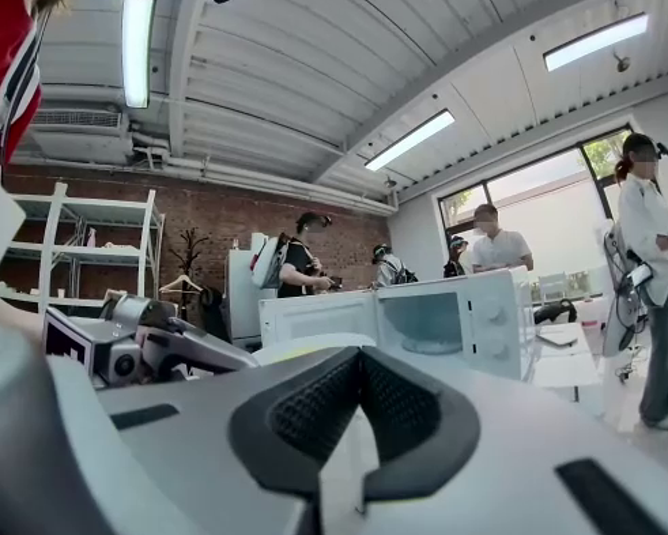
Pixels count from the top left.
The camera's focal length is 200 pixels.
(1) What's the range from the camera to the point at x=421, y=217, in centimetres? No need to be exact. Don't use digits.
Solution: Three hundred two centimetres.
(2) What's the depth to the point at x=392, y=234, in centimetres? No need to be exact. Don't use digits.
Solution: Three hundred fifty centimetres.
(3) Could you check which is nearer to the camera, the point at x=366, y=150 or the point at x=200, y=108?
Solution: The point at x=200, y=108.
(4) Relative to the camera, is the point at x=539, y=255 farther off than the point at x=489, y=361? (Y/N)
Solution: Y.
